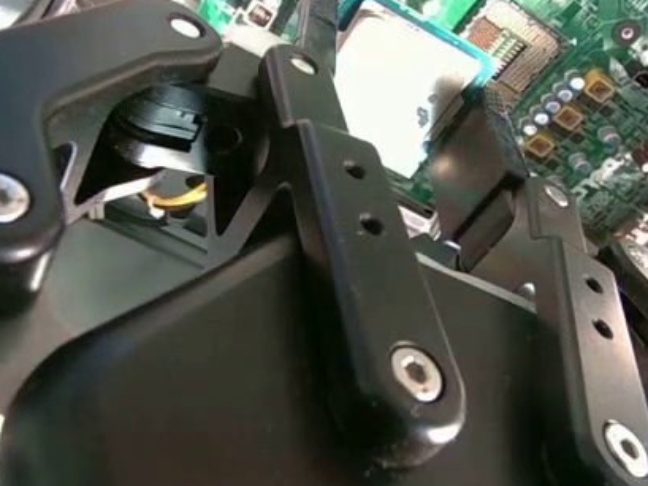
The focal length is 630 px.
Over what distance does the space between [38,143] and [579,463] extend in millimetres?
73

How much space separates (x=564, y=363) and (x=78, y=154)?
75 mm

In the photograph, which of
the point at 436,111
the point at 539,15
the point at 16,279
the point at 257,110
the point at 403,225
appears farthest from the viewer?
the point at 539,15

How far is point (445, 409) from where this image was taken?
0.066 m

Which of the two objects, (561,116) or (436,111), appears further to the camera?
(561,116)

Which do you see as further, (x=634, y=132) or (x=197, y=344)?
(x=634, y=132)

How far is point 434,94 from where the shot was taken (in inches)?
5.84

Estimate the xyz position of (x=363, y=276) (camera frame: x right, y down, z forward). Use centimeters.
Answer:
(0.5, 0.4, 7.5)

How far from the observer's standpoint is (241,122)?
111 millimetres

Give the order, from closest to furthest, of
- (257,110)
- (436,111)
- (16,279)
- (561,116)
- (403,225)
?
(16,279) < (403,225) < (257,110) < (436,111) < (561,116)

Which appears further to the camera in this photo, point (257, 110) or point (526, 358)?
point (257, 110)

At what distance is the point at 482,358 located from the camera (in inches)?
3.36

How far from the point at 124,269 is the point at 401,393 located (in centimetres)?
29.5

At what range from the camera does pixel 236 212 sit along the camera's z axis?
0.111m

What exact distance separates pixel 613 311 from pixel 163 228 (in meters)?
0.298

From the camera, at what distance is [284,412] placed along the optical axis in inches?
2.63

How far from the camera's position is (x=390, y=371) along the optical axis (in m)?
0.066

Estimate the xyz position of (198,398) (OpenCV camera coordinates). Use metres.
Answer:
(-0.012, 0.015, 0.064)

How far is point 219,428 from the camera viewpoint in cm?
6.3

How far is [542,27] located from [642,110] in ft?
0.216

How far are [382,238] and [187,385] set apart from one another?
0.031m

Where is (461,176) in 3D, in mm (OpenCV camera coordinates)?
(32, -15, 144)

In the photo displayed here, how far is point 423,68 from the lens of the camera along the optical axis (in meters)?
0.144
